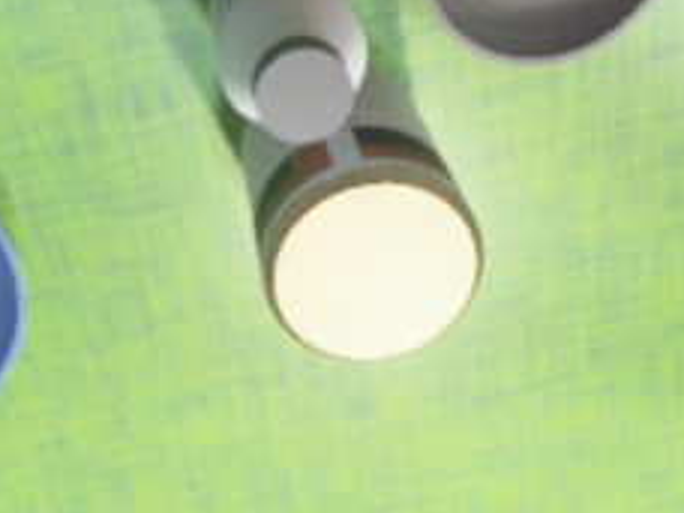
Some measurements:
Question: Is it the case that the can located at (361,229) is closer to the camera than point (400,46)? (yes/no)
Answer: yes

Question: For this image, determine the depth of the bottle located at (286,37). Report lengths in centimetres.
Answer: 35.1 cm.

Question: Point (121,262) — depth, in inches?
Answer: It's about 19.1 in away.

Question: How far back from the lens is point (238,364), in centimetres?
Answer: Around 51.9 cm.

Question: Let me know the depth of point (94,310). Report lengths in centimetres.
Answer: It's about 49.4 cm away.

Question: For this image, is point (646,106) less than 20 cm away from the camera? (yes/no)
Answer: no

